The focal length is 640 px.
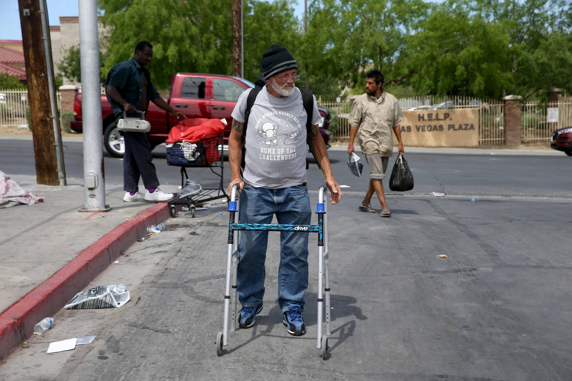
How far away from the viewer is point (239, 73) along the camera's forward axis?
23438 millimetres

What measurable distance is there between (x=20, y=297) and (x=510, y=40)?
33.0m

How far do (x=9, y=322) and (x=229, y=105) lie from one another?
1140 centimetres

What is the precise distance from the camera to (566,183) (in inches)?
502

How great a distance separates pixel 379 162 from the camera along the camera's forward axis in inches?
333

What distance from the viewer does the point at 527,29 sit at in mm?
33219

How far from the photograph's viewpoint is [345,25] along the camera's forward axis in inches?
1262

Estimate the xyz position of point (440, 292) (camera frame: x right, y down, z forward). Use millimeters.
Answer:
(1247, 824, 5141)

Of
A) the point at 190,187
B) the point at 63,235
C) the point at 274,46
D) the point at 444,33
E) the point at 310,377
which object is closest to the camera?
the point at 310,377

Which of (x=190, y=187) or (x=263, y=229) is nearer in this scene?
(x=263, y=229)

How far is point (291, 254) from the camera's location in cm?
419

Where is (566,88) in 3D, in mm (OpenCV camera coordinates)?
(13303, -4841, 30188)

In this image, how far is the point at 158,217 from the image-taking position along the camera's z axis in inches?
317

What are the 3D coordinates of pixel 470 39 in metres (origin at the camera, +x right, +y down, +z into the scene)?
(8.25, -6.76, 28.47)

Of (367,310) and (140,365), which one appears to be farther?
(367,310)

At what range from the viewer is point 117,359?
375cm

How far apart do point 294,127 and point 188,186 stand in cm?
518

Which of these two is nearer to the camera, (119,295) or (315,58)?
(119,295)

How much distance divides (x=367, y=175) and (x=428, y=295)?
28.3 feet

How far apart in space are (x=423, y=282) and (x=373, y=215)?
3.30 meters

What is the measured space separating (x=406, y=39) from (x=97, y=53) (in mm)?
24218

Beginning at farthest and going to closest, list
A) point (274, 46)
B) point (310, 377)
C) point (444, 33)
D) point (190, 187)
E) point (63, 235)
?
point (444, 33), point (190, 187), point (63, 235), point (274, 46), point (310, 377)

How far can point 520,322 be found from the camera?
443 cm
